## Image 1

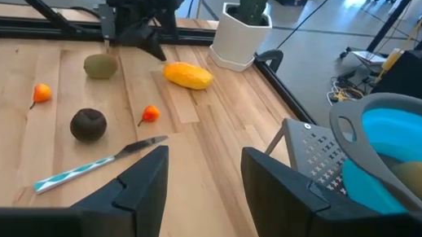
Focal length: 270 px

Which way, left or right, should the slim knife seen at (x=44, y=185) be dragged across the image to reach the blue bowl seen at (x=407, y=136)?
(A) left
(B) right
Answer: (B)
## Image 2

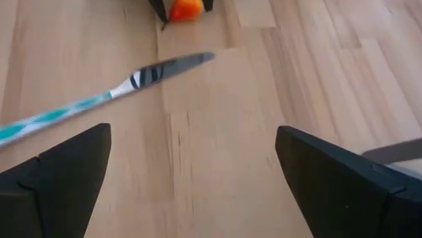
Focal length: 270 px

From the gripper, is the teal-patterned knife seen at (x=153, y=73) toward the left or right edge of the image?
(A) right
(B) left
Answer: (B)
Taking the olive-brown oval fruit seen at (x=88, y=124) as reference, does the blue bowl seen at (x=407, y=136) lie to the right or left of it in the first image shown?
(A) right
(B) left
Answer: (A)
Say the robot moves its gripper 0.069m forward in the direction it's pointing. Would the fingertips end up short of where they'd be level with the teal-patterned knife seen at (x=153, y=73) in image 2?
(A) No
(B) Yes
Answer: (B)
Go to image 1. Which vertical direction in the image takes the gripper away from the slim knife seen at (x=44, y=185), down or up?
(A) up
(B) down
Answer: (A)
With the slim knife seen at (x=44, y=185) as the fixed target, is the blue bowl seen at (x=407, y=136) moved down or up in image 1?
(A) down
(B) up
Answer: (A)
